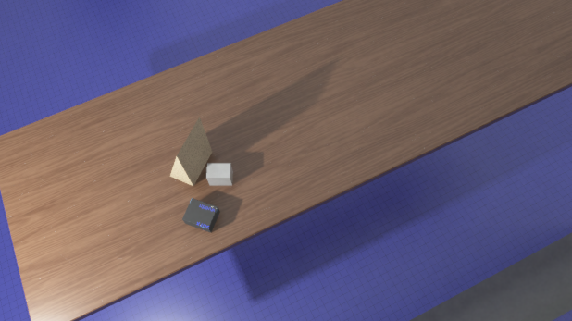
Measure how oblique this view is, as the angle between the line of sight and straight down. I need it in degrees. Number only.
23

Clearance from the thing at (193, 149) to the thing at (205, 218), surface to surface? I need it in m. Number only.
0.04

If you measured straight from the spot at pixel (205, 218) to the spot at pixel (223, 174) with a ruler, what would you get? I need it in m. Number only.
0.11

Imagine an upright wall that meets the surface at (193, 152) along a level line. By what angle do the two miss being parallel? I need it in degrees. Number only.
0

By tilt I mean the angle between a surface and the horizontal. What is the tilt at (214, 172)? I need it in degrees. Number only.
2

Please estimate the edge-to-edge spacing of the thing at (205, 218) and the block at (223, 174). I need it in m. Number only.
0.05

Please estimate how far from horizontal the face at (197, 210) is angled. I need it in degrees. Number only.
0

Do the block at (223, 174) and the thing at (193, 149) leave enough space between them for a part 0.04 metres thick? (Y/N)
N

